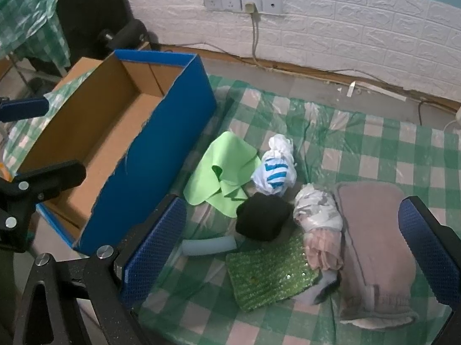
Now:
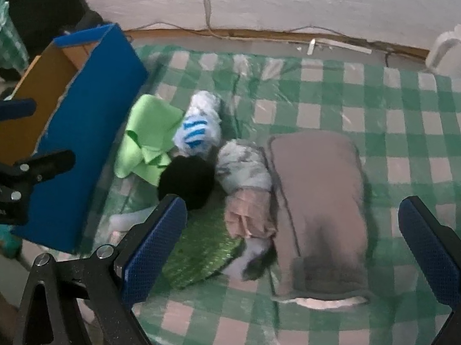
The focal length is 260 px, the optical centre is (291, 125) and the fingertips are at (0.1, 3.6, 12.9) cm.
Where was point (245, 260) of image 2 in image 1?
[320, 288]
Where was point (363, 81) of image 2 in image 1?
[415, 140]
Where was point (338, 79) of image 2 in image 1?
[395, 136]
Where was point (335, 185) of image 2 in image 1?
[392, 230]
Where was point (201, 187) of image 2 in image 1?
[278, 224]
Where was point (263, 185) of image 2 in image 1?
[338, 227]
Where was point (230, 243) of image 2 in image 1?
[310, 274]
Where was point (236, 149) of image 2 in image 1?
[315, 193]
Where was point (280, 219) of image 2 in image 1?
[347, 255]
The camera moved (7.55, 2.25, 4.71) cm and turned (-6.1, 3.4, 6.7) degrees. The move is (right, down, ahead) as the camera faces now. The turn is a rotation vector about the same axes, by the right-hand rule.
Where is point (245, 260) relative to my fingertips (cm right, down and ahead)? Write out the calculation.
Same point in image 1: (320, 288)
Lens distortion: too large to triangulate
Estimated depth ≈ 20.7 cm
Right of the camera ≈ -4.1 cm
Down from the camera ≈ 12.1 cm
Offset = (right, down, depth) − fingertips = (-4.1, 12.1, 20.7) − (0.1, 3.6, 12.9) = (-4.2, 8.5, 7.8) cm
Is that point where the fingertips would close? no
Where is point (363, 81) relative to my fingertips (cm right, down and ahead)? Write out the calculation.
Same point in image 1: (415, 140)
Lens distortion: too large to triangulate
Estimated depth ≈ 34.9 cm
Right of the camera ≈ 10.0 cm
Down from the camera ≈ -6.2 cm
Offset = (right, down, depth) − fingertips = (10.0, -6.2, 34.9) − (0.1, 3.6, 12.9) = (9.9, -9.8, 22.0) cm
Is that point where the fingertips would close? no
